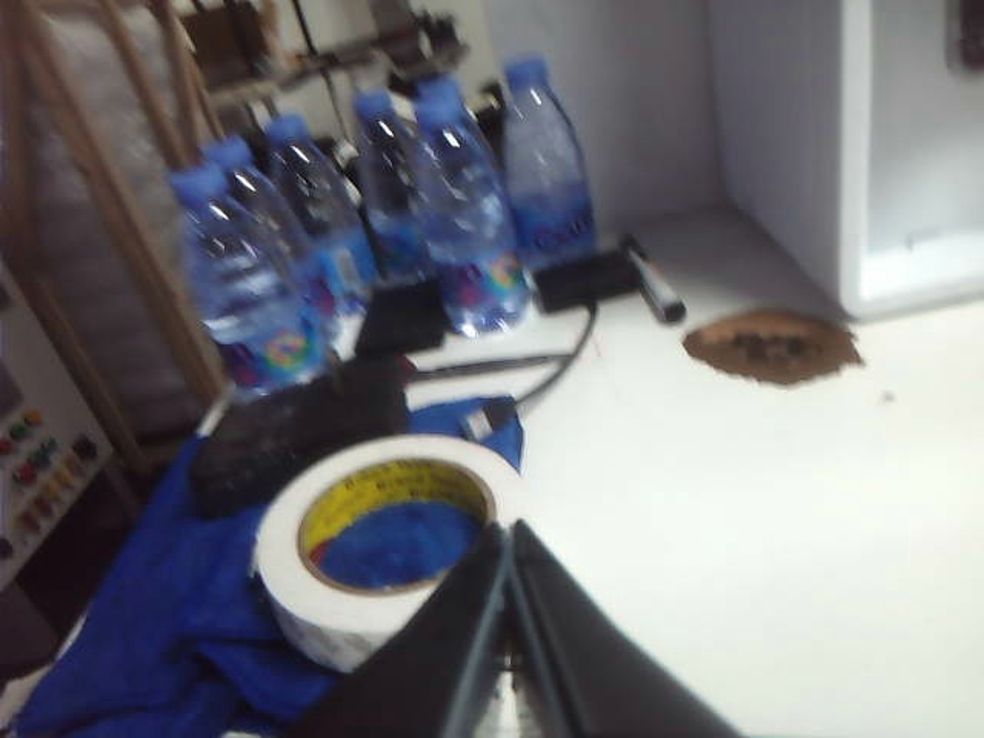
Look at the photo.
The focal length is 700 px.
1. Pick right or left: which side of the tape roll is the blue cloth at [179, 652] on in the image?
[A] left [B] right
A
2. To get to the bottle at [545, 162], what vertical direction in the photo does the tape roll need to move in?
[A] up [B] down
A
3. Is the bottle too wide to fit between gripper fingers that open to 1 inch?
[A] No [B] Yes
B
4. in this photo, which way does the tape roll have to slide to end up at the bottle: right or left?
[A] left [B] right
B
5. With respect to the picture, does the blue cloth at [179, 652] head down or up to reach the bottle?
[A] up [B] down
A
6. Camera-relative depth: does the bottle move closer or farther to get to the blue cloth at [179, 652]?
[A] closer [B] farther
A
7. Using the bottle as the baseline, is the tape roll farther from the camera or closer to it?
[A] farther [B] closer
B
